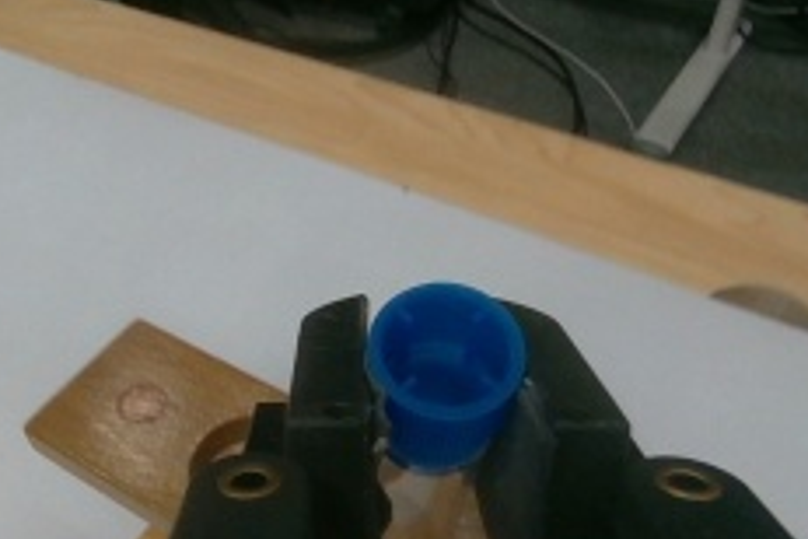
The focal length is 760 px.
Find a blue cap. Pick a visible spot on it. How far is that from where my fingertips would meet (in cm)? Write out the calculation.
Where the fingertips would meet: pixel (408, 382), depth ≈ 11.2 cm
Blue cap: pixel (445, 355), depth ≈ 8.8 cm
Ahead = object depth - fingertip depth = 8.8 - 11.2 = -2.4 cm
Right of the fingertips ≈ 0.2 cm
Down from the fingertips ≈ -0.5 cm
Total distance = sqrt(ahead^2 + right^2 + down^2) = sqrt((-2.4)^2 + 0.2^2 + (-0.5)^2) = 2.5 cm
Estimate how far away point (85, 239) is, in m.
0.32
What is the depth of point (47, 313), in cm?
29.1
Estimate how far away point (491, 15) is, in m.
1.68
